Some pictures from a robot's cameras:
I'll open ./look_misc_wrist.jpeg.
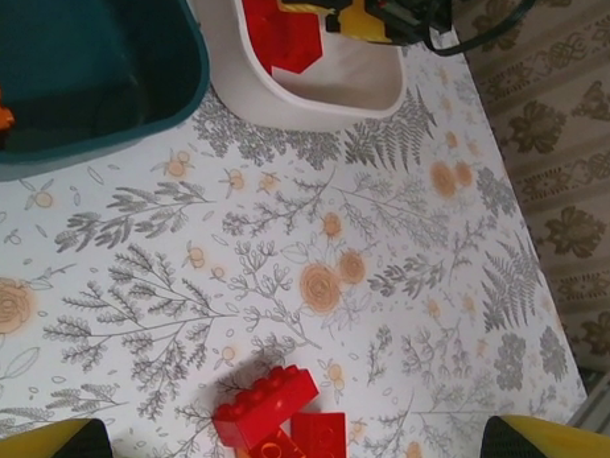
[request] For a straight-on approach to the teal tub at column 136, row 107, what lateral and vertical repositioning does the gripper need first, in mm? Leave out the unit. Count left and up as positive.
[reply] [101, 11]
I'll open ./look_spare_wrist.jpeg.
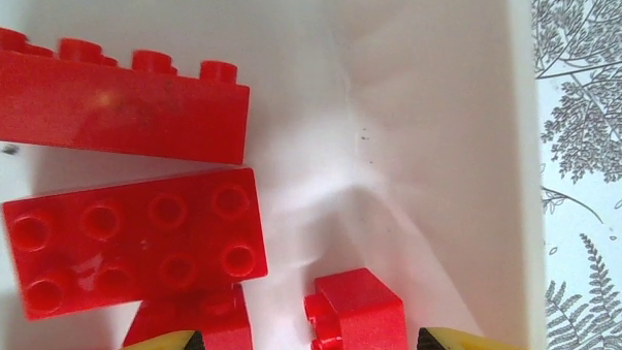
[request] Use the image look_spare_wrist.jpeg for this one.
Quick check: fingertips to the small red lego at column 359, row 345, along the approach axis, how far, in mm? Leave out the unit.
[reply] 15
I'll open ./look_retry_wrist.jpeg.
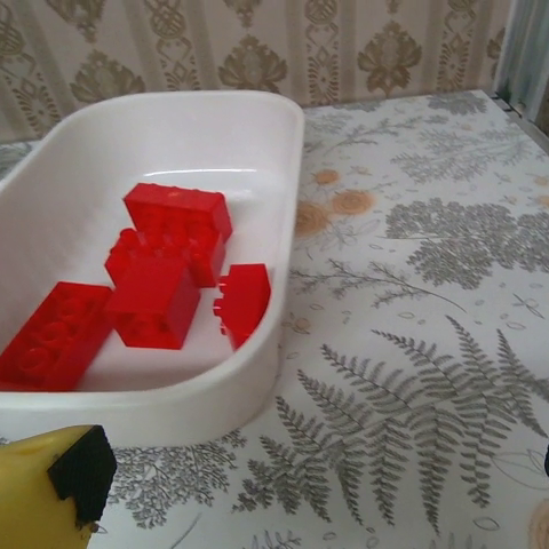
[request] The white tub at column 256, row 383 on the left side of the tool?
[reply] Yes.
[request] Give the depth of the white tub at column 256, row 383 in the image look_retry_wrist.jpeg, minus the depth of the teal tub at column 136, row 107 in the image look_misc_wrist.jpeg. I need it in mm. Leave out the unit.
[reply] -146
